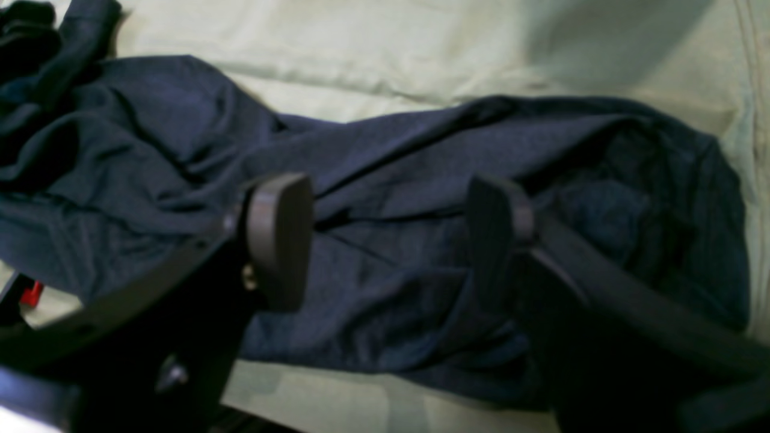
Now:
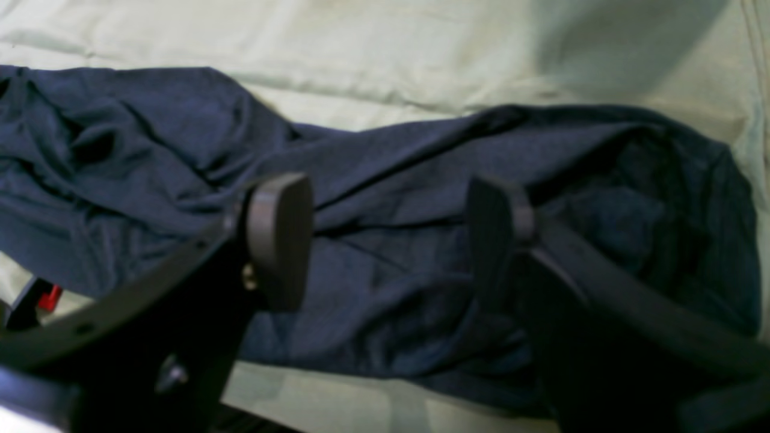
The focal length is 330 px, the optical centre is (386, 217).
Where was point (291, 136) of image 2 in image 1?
[277, 127]
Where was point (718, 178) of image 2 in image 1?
[705, 171]
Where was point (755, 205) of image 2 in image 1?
[743, 198]
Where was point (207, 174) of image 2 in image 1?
[187, 167]
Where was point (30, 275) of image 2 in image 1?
[12, 271]
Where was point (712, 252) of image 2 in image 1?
[699, 245]
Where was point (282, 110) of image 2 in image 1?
[267, 101]
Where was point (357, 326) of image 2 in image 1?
[344, 321]
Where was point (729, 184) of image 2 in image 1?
[716, 176]
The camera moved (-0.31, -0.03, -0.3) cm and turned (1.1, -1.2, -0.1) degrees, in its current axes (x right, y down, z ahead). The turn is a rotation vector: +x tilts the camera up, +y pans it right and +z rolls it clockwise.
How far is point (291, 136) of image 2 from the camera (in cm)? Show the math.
In image 1: (277, 127)
Lens distortion: small
Without the rotation = (277, 127) rotated by (-1.1, 1.2, 0.1) degrees = (285, 134)
Shift in x = 285 - 291 = -6 px, too small to triangulate
Depth by eye ~ 21.2 cm
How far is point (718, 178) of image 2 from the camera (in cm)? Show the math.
In image 1: (705, 171)
Lens distortion: small
Without the rotation = (705, 171) rotated by (-1.1, 1.2, 0.1) degrees = (718, 177)
Shift in y = 177 - 178 = -1 px, too small to triangulate
Depth by eye ~ 16.3 cm
